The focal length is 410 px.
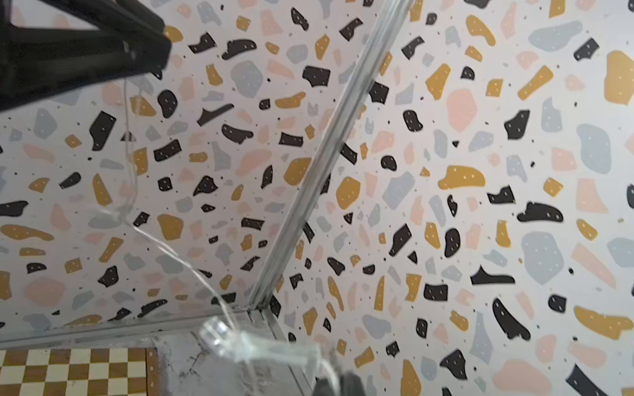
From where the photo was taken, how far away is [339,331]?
78.2cm

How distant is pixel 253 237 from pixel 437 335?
0.410 m

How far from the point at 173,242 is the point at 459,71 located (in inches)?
22.53

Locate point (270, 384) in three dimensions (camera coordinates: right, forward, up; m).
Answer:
(-0.082, 0.773, -0.314)

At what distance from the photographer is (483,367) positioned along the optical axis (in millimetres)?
568

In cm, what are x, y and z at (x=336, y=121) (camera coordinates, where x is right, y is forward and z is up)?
(3.9, 77.9, 13.9)

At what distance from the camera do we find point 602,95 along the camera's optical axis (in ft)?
1.544

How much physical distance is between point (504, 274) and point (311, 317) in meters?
0.413

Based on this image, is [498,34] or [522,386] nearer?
[522,386]

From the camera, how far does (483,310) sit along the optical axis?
1.877 feet

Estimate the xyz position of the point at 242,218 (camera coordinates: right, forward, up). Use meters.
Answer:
(-0.146, 0.818, -0.035)

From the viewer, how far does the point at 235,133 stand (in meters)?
0.707

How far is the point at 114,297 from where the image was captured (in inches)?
30.27

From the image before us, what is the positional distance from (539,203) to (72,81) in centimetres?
52.8

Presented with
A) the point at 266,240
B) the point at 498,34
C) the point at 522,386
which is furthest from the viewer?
the point at 266,240

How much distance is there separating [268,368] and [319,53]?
55.2cm

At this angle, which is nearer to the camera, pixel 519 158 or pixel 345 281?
pixel 519 158

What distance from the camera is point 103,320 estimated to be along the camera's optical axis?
2.576 ft

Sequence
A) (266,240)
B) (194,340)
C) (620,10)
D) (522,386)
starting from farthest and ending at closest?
1. (266,240)
2. (194,340)
3. (522,386)
4. (620,10)

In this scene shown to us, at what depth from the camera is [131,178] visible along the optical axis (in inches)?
26.10

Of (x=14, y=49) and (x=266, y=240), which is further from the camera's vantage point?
(x=266, y=240)

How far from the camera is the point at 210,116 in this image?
2.193ft

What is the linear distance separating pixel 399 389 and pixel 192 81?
0.559 meters
